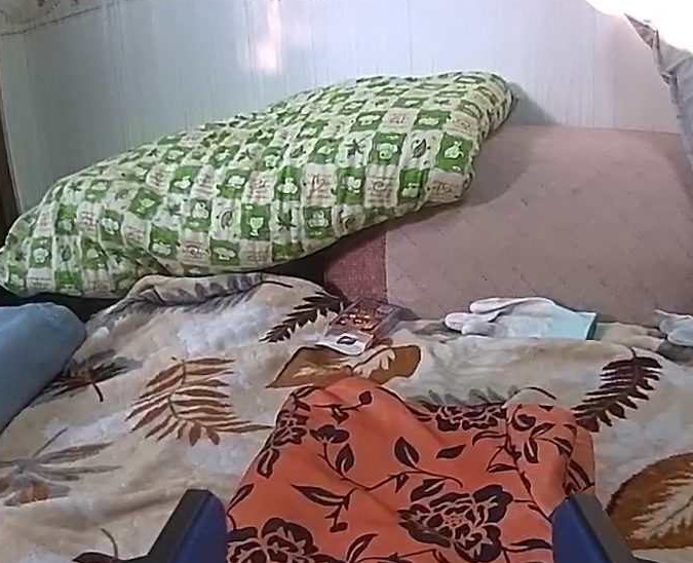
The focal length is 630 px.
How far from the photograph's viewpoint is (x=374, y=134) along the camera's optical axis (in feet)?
2.445

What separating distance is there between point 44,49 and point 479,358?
120.2cm

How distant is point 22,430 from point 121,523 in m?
0.211

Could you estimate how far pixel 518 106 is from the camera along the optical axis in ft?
3.255

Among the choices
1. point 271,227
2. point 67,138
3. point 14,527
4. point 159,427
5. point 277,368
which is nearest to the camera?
point 14,527

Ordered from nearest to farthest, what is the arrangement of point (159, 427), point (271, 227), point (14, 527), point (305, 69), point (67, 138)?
point (14, 527) → point (159, 427) → point (271, 227) → point (305, 69) → point (67, 138)

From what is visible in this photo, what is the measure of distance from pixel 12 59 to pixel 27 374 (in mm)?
969

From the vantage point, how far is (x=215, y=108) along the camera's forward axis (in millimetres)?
1184

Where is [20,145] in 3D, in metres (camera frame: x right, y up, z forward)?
(-0.765, 0.328, 1.320)

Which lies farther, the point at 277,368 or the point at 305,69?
the point at 305,69

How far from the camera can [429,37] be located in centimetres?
100.2

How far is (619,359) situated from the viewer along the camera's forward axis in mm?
639

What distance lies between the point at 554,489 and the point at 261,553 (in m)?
0.188

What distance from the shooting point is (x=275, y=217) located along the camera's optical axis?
0.756 m

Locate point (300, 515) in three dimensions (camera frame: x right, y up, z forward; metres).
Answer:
(-0.031, -0.148, 0.382)

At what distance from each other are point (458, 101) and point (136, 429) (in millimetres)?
545

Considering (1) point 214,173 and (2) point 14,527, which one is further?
(1) point 214,173

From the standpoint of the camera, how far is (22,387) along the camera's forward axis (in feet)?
2.080

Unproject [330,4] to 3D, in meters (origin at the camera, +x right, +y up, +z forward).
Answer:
(-0.034, 0.487, 1.037)

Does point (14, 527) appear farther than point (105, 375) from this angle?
No

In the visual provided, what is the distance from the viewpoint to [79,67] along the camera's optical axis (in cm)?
125.3

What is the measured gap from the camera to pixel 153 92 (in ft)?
3.992

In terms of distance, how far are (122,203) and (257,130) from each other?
0.206 metres
